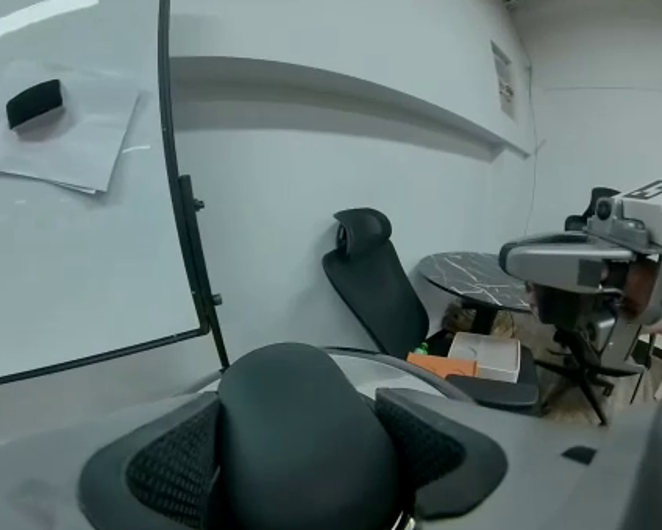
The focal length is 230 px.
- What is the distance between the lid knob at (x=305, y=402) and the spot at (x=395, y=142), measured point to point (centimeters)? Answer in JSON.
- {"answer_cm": 118.0}
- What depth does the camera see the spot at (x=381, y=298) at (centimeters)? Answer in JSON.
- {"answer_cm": 87.9}
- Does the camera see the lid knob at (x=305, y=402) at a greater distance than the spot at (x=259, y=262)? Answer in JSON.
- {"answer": false}
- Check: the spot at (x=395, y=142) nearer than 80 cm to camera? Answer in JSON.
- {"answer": false}
